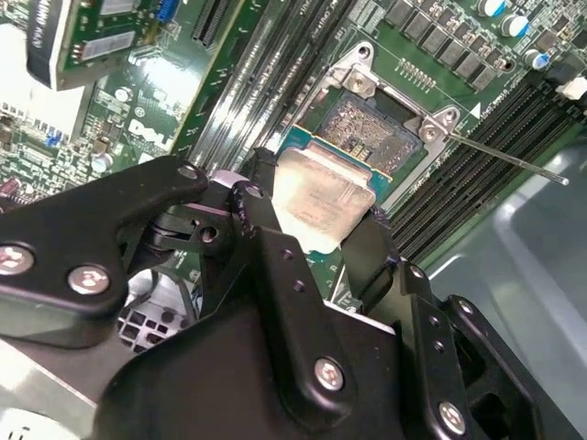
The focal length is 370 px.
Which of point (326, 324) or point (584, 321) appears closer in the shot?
point (326, 324)

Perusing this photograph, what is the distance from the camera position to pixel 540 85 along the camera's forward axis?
0.162 metres

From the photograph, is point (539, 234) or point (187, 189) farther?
point (539, 234)

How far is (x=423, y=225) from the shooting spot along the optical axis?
223mm

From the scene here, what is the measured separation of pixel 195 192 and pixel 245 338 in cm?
4.7

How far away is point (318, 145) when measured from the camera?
0.453ft

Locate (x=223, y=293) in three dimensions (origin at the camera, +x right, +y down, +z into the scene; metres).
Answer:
(-0.018, 0.020, 0.096)

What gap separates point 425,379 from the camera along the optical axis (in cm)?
7.2

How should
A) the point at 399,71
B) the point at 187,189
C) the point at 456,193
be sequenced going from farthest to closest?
1. the point at 456,193
2. the point at 399,71
3. the point at 187,189

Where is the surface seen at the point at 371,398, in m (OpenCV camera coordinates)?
(0.016, 0.035, 0.070)

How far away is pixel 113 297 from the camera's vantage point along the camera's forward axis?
0.195 feet

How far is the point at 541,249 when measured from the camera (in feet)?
0.596

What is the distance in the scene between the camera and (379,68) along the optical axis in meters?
0.175

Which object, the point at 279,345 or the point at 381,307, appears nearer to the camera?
the point at 279,345

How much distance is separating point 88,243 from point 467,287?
20.2 cm

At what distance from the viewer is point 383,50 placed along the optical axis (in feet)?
0.560

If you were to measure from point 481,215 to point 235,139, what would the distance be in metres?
0.152

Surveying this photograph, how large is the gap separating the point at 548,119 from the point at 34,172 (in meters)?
0.290

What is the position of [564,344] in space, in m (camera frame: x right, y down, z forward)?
(0.113, 0.052, 0.150)

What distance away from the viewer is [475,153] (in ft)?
0.642

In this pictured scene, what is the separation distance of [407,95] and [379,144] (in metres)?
0.028

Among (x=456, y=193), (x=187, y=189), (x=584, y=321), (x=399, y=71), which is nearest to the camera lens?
(x=187, y=189)

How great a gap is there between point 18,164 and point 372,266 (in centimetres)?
21.8
